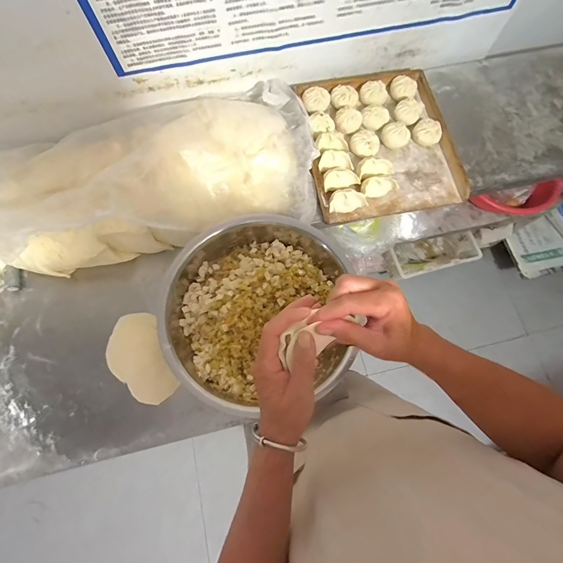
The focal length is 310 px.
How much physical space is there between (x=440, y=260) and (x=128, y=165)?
1.29 meters

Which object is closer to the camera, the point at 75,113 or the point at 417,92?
the point at 75,113

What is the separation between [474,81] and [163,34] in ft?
2.78

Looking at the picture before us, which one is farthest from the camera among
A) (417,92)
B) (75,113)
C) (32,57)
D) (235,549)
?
(417,92)

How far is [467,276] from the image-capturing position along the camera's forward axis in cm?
178.0

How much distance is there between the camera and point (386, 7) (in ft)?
2.36

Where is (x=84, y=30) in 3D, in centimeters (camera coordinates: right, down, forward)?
(-39.9, -50.9, 62.1)

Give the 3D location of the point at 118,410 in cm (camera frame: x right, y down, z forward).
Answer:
(-32.3, 25.7, 60.8)

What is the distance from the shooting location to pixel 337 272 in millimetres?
638

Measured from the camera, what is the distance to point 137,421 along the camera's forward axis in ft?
2.04

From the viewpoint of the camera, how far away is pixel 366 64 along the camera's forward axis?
2.777 ft

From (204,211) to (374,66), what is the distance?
64.6cm

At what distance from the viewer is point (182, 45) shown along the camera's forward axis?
2.254ft

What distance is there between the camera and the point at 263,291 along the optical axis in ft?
2.00

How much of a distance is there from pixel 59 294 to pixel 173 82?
58.1 centimetres

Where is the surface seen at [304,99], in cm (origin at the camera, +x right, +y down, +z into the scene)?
(6.0, -47.3, 79.7)

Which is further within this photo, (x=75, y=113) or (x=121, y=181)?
(x=75, y=113)

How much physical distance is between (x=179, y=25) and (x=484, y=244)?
1.42 metres

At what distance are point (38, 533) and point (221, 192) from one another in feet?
5.03

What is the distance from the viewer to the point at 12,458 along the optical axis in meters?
0.61

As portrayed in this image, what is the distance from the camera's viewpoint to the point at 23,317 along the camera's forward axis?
0.70 meters

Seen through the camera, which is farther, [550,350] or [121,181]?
[550,350]

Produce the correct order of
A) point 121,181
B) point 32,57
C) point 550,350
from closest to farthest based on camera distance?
1. point 121,181
2. point 32,57
3. point 550,350
